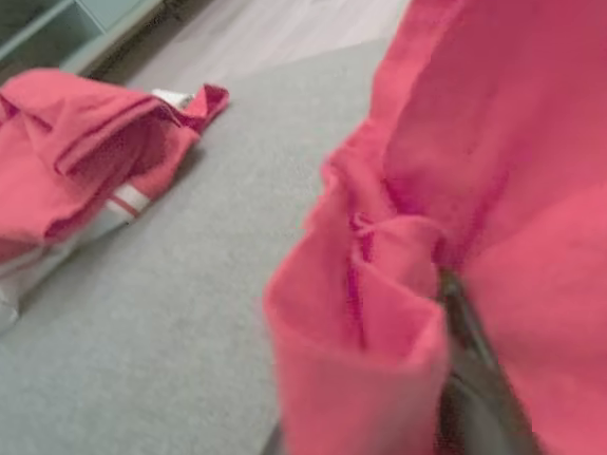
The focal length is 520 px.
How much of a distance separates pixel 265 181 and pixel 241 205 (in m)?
0.02

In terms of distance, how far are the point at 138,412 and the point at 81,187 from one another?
14.7cm

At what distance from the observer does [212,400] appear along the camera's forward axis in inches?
7.22

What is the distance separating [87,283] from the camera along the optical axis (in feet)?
0.96

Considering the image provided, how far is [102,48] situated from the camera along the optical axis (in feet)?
6.67

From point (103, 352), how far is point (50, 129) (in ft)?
0.49

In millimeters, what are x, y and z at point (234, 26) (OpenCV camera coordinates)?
(-236, -715, 1957)

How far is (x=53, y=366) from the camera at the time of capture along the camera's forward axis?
25.7 centimetres

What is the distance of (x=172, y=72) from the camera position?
1.97 meters

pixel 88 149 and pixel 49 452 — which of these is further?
pixel 88 149

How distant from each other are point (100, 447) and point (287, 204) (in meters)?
0.12

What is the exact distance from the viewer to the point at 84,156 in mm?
297

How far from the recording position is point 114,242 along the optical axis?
30.9 cm

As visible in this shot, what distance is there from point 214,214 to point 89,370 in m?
0.09

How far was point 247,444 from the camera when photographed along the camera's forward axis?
0.535 feet

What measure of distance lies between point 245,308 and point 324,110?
13.5 centimetres

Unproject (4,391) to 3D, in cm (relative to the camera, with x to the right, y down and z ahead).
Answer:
(-13.9, 7.8, 26.9)

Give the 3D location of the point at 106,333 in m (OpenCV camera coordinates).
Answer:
(-0.086, 0.047, 0.249)

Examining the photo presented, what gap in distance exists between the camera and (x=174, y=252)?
26.4 centimetres
